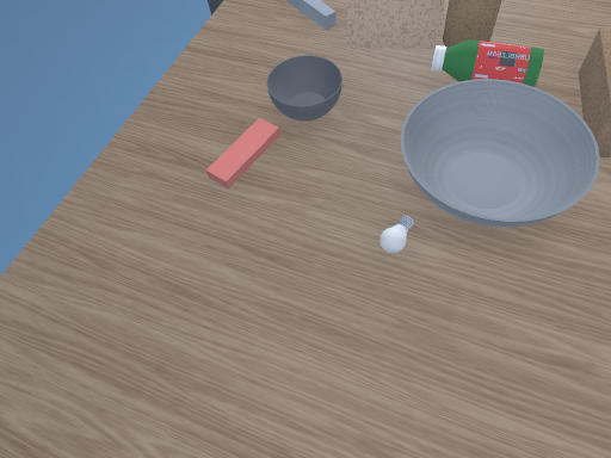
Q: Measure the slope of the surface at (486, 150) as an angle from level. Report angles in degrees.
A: 9
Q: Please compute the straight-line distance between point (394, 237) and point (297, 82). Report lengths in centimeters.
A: 27
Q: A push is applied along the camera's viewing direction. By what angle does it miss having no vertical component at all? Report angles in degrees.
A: 57
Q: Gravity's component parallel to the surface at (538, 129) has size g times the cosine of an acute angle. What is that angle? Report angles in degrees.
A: 36
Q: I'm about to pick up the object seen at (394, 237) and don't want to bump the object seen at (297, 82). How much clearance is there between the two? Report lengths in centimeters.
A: 17
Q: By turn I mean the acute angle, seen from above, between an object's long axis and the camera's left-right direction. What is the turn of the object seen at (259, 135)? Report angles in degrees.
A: 54
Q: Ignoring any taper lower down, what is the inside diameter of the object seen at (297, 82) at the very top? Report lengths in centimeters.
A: 9
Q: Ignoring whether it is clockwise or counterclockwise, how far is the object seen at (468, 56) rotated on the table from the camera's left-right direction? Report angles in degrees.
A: 17
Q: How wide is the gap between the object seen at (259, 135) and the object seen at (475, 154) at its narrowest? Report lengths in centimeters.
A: 16
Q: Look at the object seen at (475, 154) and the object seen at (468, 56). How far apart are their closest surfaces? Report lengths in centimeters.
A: 5
